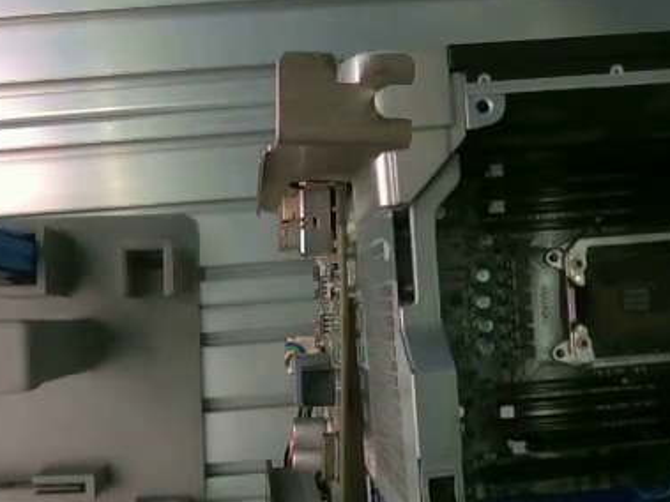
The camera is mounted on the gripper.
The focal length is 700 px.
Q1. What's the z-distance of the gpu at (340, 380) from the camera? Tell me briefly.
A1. I'd say 5.9 in.

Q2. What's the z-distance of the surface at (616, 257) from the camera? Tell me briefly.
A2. I'd say 16.5 in.

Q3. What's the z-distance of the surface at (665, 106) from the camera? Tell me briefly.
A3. I'd say 13.0 in.

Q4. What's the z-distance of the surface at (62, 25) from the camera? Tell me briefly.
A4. I'd say 16.8 in.

